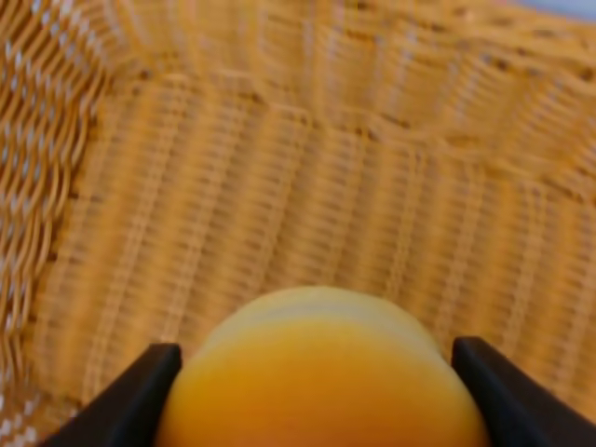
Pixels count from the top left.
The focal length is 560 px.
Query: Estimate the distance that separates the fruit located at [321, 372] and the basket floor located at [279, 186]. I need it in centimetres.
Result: Roughly 13.4 centimetres.
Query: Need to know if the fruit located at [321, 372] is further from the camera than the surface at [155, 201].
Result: No
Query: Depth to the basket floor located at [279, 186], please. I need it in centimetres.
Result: The depth is 21.3 centimetres.
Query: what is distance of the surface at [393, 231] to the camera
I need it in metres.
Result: Close to 0.211 metres.
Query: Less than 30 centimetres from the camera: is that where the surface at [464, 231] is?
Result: Yes
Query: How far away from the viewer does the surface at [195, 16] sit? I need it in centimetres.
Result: The camera is 19.7 centimetres from the surface at [195, 16].
